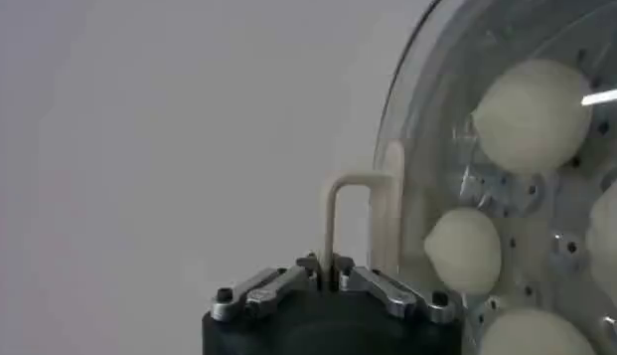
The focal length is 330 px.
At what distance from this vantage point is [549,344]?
17.9cm

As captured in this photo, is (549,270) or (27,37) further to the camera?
(27,37)

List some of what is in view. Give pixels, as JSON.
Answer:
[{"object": "glass", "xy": [533, 114]}]

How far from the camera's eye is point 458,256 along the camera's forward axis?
0.873ft

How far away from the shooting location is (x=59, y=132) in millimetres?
500

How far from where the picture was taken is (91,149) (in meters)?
0.50

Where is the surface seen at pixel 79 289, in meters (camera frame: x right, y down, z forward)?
(-0.364, 0.178, 0.515)

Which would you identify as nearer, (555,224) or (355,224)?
(555,224)

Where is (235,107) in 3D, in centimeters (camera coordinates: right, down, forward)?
(-11.3, -10.9, 51.1)

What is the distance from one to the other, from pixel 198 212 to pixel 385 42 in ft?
1.31

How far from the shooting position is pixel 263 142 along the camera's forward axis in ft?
1.70

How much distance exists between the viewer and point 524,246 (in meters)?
0.24

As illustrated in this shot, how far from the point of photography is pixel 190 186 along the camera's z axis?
0.52m

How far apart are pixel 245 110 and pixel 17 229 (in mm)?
399

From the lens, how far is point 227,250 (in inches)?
20.77

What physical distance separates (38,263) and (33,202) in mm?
96

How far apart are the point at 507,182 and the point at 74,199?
1.905 feet

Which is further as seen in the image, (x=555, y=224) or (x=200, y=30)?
(x=200, y=30)
